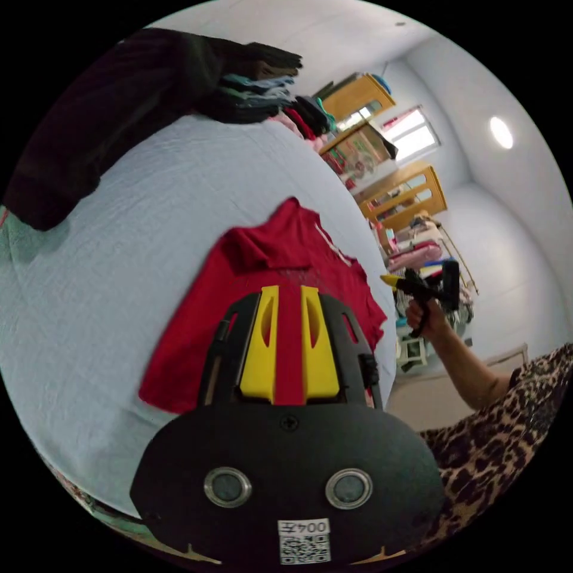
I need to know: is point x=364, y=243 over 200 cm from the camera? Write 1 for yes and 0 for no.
0
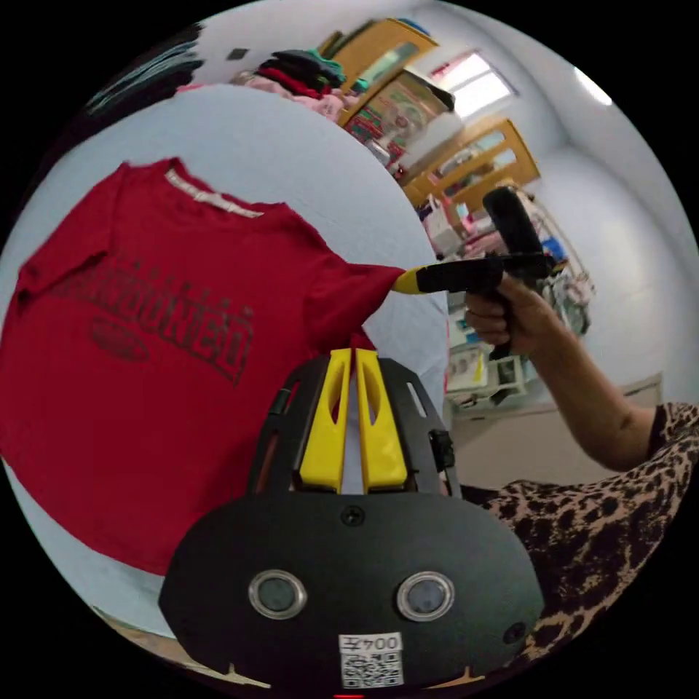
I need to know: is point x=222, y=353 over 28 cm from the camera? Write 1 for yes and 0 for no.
0
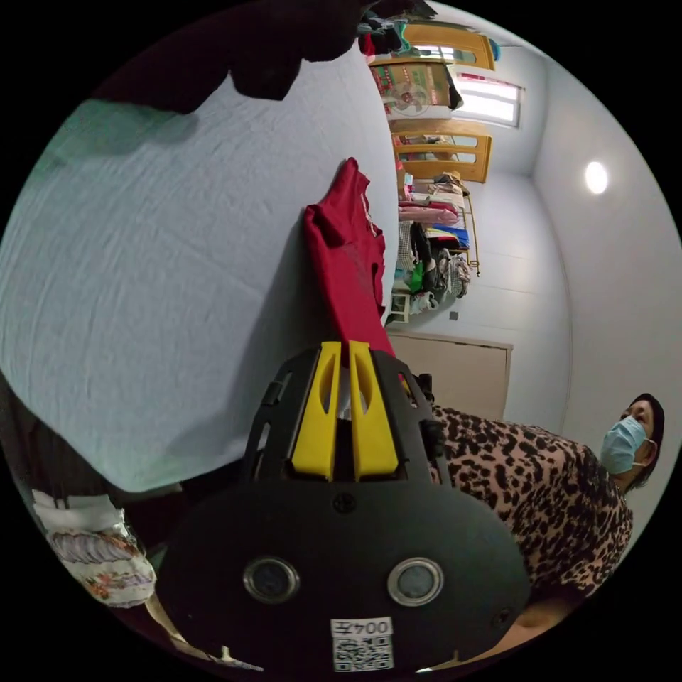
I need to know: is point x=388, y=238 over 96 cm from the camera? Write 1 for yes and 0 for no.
0
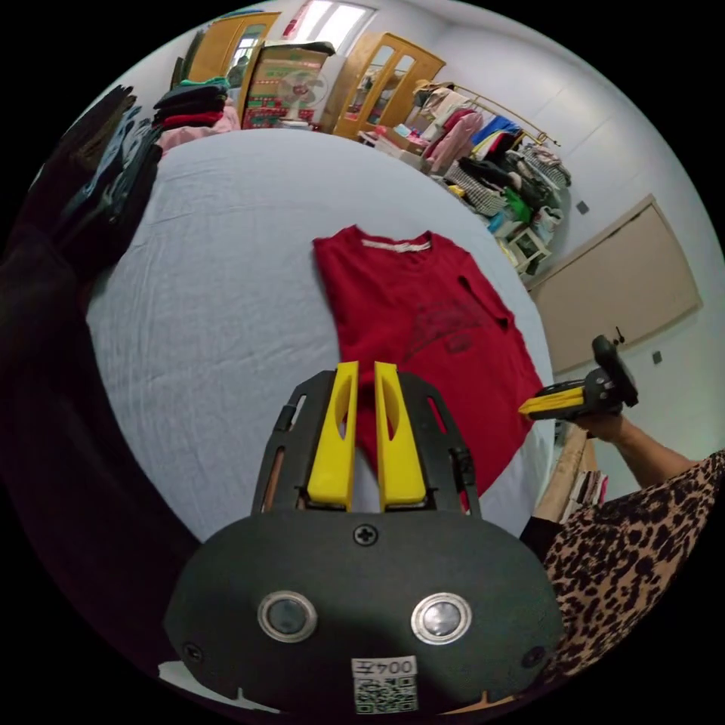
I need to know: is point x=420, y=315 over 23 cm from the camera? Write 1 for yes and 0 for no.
1
